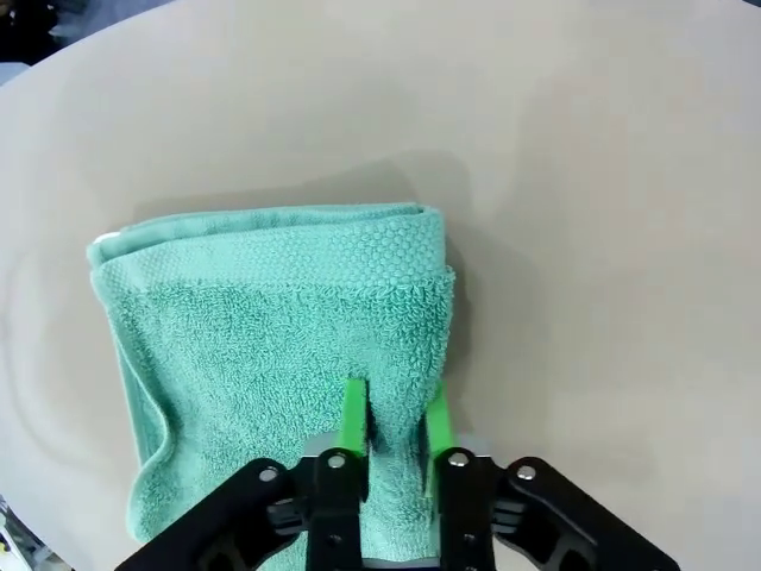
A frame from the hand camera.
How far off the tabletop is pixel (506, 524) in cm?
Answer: 7.2
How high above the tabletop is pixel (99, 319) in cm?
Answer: 0.0
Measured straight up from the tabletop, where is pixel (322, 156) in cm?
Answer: 0.0
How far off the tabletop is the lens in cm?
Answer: 15.4
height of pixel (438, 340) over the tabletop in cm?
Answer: 3.3
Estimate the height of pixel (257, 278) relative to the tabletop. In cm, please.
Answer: 2.9
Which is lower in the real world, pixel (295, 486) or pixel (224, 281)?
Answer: pixel (224, 281)
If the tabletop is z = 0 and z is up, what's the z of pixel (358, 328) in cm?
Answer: 3.2
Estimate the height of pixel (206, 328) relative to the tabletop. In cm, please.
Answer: 2.8
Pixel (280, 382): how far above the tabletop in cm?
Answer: 2.6
